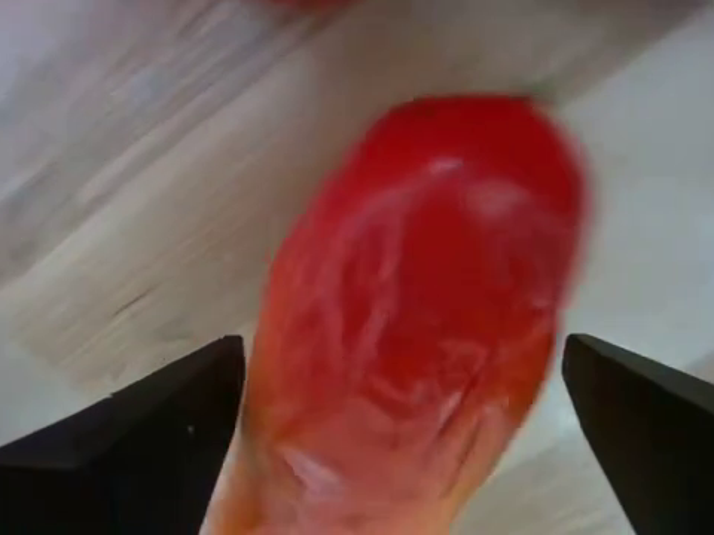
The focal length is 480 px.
**Question:** Could you check which is nearer to the camera, the point at (430, 185) or the point at (250, 311)?
**Answer:** It's the point at (430, 185).

**Question:** Give the depth of the point at (344, 177) relative to the camera. Round it.
**Answer:** The depth is 11 centimetres.

**Question:** The point at (616, 308) to the point at (469, 400), how far? Round it.
**Answer:** The distance is about 5 centimetres.

**Question:** Which one is more in the foreground, the point at (616, 308) or the point at (655, 23)?
**Answer:** The point at (655, 23) is in front.

**Question:** I'd like the distance from the camera to the point at (469, 400). Round it.
**Answer:** Somewhere near 11 centimetres.

